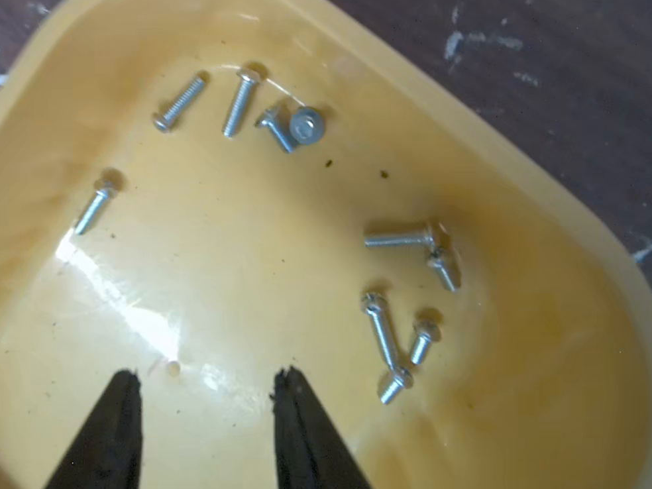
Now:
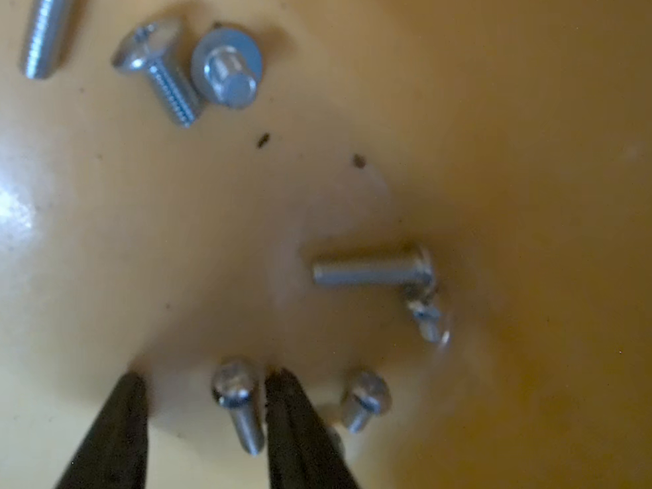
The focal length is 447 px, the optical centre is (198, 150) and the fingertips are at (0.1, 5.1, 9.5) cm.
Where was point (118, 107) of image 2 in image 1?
[257, 146]
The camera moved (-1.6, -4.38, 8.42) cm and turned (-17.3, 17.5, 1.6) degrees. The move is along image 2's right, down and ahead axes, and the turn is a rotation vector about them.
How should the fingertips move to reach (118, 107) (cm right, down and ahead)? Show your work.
Same point in image 1: (257, 146)
Lens distortion: small
Without the rotation = (257, 146) rotated by (17.3, -17.5, -1.6) degrees = (116, 5)
Parallax in y = 5 - 107 = -102 px
Pixels from centre = 5 - 150 = -145 px
Depth = (focal length * move down - pixels from centre * move ahead) / parallax = (447 * (-4.38) - (-145) * 8.42) / (-102) = (-1957.86 - (-1220.9)) / (-102) = -736.96 / (-102) = 7.2 cm
Right of the camera = (x - centre x) * depth / focal length = (118 - 198) * 7.2 / 447 = -1.3 cm
Down from the camera = (y - centre y) * depth / focal length = (107 - 150) * 7.2 / 447 = -0.7 cm
Offset = (right, down, depth) - fingertips = (-1.3, -0.7, 7.2) - (0.1, 5.1, 9.5) = (-1.4, -5.8, -2.3) cm
Would the fingertips close on that exact spot? no
